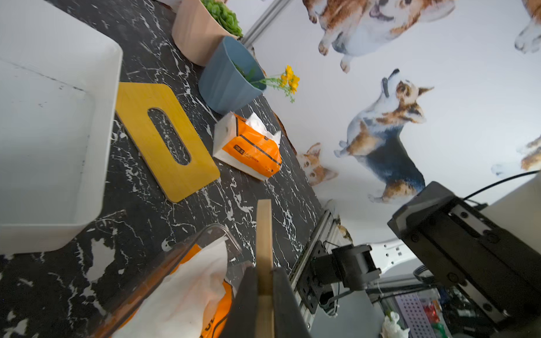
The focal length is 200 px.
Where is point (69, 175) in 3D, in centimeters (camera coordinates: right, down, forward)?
(-23.1, 0.7, 21.9)

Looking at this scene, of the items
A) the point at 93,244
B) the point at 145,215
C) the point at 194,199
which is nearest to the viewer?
the point at 93,244

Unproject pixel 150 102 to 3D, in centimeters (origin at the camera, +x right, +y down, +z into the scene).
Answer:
(-21.4, -11.1, 34.3)

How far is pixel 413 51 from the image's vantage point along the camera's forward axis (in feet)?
1.92

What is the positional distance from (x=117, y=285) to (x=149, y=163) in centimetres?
15.4

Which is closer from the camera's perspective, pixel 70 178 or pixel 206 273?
pixel 206 273

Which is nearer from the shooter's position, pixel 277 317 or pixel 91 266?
pixel 277 317

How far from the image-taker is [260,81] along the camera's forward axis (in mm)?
470

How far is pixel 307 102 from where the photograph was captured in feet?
2.46

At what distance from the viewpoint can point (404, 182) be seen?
658mm

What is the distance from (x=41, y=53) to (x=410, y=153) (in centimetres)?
82.9

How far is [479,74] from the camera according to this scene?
1.749ft

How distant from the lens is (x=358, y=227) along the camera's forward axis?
0.75 meters

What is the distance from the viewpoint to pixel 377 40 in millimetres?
618

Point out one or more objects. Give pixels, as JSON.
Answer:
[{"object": "clear tissue box", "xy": [189, 244]}]

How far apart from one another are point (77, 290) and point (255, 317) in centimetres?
23.3

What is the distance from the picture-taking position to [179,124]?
37.2cm

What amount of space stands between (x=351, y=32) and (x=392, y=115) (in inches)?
11.37
